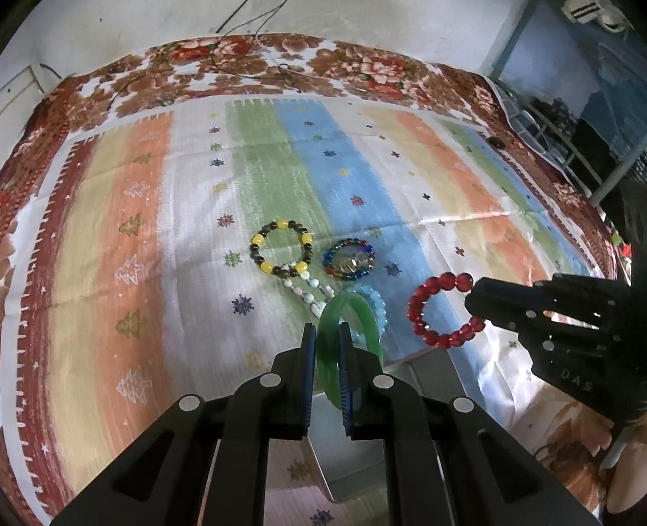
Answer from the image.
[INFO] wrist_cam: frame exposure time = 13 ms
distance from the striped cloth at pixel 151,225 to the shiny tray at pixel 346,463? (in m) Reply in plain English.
They're about 0.35 m apart.
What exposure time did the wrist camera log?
The log gives an exposure time of 13 ms.
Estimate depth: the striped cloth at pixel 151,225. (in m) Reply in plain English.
Approximately 0.28 m.
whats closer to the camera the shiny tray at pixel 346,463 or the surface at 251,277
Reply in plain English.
I'd say the shiny tray at pixel 346,463.
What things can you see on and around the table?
There are several beaded bracelets, a green bangle, a grey tray, a striped cloth and black robot grippers.
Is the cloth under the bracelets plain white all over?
No, it has colourful stripes with small stars, snowflakes and trees on it.
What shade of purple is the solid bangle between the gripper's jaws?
Green
